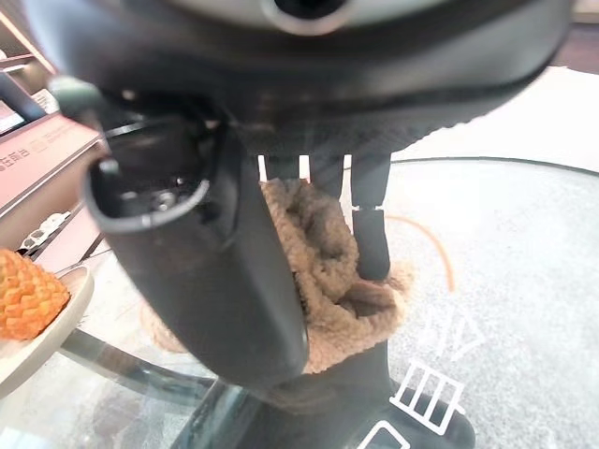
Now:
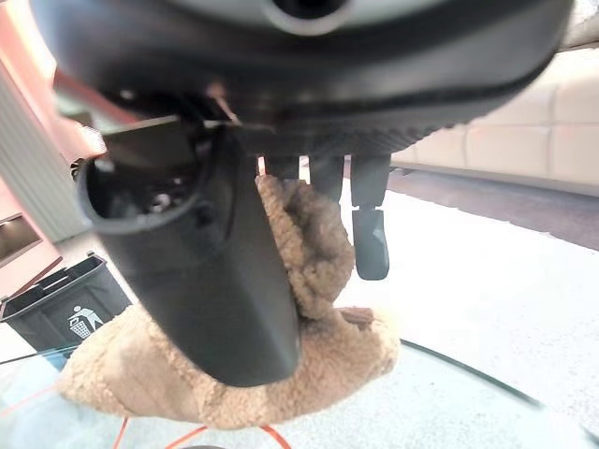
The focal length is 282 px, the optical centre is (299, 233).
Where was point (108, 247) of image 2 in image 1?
on the gripper
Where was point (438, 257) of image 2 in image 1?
[531, 126]
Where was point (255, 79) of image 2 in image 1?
on the gripper
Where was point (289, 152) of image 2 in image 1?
on the gripper
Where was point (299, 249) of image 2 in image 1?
moved
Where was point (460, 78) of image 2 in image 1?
on the gripper
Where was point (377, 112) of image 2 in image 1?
on the gripper
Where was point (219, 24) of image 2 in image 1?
on the gripper
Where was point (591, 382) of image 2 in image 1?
out of view
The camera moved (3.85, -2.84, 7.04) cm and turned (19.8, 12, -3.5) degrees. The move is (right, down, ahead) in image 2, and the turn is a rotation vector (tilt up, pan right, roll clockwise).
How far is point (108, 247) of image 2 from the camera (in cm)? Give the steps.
Same point in image 1: it moves with the camera, so can't triangulate
Depth by eye ≈ 5.4 cm
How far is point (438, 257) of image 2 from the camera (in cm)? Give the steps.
Same point in image 1: (531, 126)
Lens distortion: small
Corrected for the turn = (531, 126) rotated by (-19.8, -12, 3.5) degrees = (439, 245)
Shift in y = 245 − 257 = -12 px
Pixels from centre = 245 − 233 = 12 px
Depth = (focal length × move down − pixels from centre × move ahead) ÷ shift = (282 × (-2.84) − 12 × 7.04) ÷ (-12) = (-800.88 − 84.48) ÷ (-12) = -885.36 ÷ (-12) = 73.8 cm
